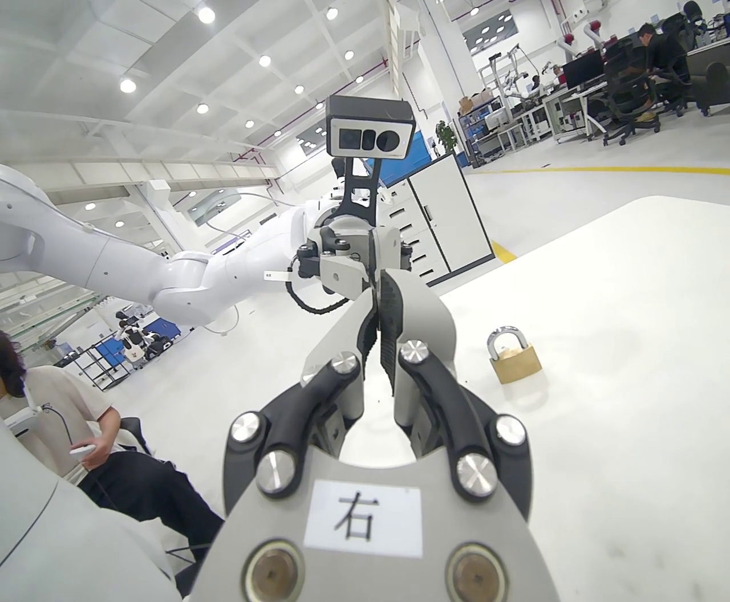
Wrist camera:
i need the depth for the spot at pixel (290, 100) 5.35 m
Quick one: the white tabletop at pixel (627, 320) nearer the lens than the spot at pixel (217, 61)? yes
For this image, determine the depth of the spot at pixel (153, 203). 4.43 m
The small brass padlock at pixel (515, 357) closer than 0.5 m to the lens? yes
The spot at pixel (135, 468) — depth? 0.93 m
